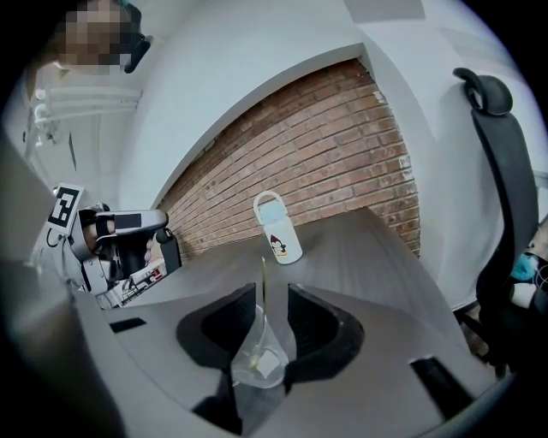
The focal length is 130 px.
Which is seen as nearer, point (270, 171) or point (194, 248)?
point (270, 171)

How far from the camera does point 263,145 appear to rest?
1.999 ft

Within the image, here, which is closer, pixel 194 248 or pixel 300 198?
pixel 300 198

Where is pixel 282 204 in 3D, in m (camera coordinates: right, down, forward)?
(0.030, -0.049, 0.372)

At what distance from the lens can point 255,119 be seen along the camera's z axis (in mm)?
572

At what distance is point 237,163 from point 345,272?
2.391 feet

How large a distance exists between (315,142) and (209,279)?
2.418 feet

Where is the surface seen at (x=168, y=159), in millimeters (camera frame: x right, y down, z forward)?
(-781, -460, 760)

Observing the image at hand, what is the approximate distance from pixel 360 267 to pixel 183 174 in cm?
125.4

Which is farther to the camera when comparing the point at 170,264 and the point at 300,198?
the point at 170,264

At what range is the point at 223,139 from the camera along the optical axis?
2.234 ft

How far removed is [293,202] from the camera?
0.646 meters

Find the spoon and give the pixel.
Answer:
[264,274]

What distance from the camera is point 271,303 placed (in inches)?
9.69

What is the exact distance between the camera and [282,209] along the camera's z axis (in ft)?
1.183

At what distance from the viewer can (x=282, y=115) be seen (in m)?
0.520

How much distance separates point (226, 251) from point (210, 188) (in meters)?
0.459

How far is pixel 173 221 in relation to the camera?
4.058ft
